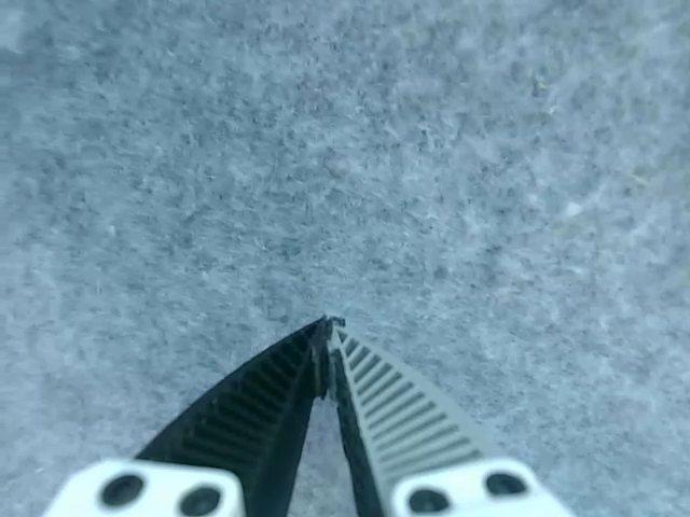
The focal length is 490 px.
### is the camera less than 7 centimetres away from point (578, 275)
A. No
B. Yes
A

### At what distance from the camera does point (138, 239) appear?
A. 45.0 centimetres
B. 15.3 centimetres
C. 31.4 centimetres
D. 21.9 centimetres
B

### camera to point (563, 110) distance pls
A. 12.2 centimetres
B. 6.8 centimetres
A

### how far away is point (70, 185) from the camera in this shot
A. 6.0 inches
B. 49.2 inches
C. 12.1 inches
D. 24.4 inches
A

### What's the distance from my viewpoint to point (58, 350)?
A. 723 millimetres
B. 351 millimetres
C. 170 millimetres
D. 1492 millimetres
C

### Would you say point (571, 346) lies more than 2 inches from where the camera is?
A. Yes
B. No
A

